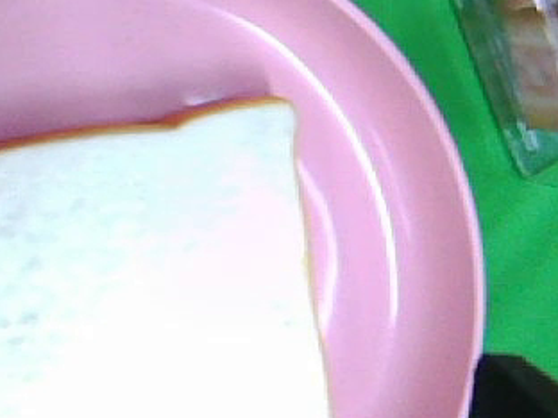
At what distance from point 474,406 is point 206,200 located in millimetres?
127

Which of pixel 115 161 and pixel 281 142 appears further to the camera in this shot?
pixel 281 142

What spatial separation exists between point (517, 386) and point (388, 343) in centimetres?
18.1

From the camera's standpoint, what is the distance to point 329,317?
27.4 cm

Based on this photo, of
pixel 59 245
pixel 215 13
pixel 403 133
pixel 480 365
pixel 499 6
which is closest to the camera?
pixel 480 365

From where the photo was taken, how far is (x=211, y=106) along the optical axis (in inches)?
9.60

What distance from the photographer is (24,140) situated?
0.729 feet

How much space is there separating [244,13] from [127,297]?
0.085m

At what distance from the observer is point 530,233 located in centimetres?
32.8

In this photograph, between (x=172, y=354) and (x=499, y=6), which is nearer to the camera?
(x=172, y=354)

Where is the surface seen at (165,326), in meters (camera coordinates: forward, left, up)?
(0.234, 0.030, -0.031)

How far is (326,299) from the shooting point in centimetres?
27.2

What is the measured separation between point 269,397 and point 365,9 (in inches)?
5.01

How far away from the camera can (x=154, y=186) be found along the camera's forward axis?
0.229 m

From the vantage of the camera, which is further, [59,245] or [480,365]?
[59,245]

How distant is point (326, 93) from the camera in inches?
10.30

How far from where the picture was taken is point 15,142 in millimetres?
220

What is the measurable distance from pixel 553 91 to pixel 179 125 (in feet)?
0.407

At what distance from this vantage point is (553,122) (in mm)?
292

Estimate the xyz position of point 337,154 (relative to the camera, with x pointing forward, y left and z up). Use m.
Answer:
(0.266, -0.017, 0.016)

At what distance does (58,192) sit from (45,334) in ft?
0.120

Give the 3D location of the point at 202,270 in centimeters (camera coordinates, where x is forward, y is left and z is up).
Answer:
(23.7, 2.1, -1.7)

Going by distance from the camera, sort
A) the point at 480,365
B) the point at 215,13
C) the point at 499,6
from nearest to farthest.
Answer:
the point at 480,365
the point at 215,13
the point at 499,6
